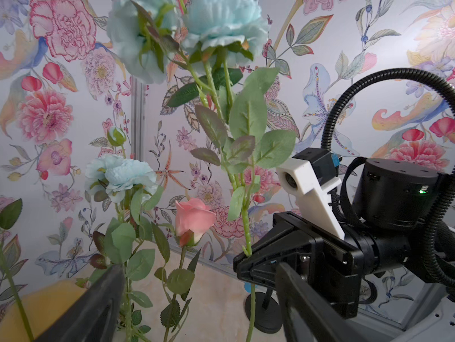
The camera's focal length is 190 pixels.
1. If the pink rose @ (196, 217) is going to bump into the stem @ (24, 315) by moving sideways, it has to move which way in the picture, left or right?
Left
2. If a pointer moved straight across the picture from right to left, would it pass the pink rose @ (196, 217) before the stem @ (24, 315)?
Yes
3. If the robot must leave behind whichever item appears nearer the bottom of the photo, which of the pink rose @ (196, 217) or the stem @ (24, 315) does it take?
The pink rose
